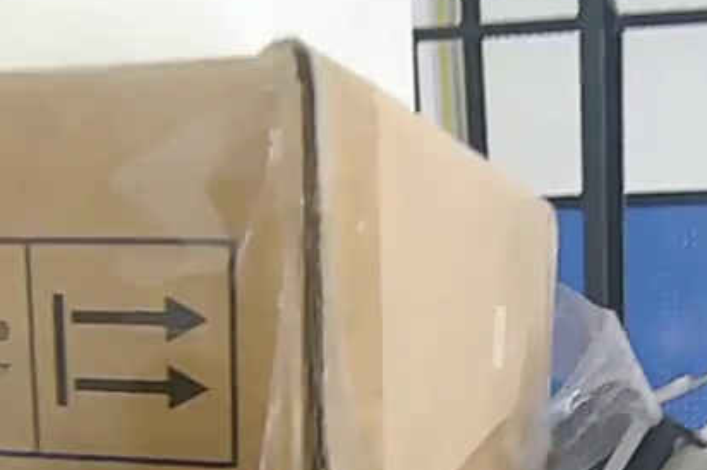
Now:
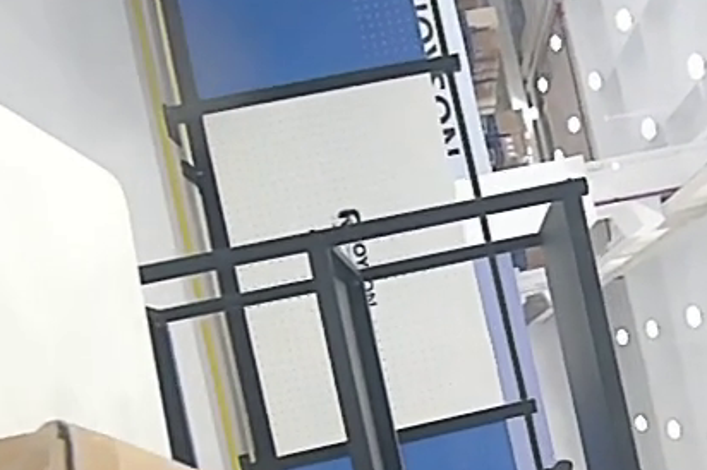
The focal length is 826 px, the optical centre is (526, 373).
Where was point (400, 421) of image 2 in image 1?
[630, 184]
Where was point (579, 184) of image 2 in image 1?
out of view
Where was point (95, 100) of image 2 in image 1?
out of view
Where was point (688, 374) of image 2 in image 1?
out of view
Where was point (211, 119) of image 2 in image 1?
out of view
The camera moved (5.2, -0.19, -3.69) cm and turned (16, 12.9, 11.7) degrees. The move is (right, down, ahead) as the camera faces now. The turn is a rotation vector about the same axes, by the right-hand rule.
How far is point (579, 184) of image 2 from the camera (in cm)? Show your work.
In image 1: out of view, so can't triangulate
Estimated depth ≈ 108.4 cm
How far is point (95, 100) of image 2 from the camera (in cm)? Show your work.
In image 1: out of view, so can't triangulate
Estimated depth ≈ 243.8 cm
